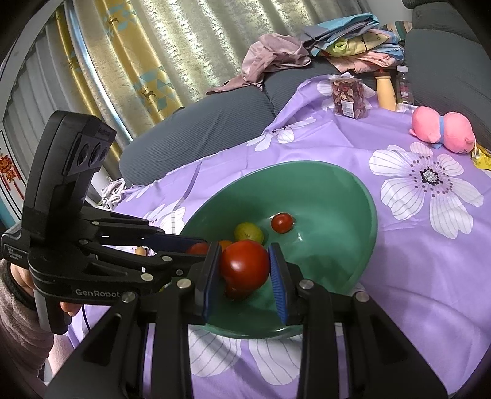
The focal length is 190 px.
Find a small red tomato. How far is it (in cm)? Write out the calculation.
Location: (282, 223)
Endpoints: (270, 223), (294, 223)
Size in pixels = 294 - 270 = 24 px
Actual size ≈ 3.0 cm
Depth = focal length · actual size / size in pixels = 190 · 3.0 / 24 = 23.8 cm
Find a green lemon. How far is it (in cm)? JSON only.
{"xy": [249, 232], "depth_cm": 23.4}
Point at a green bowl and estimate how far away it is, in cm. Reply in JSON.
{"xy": [352, 190], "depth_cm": 15.8}
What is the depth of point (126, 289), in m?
0.074
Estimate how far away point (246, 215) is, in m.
0.266
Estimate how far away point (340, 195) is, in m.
0.184
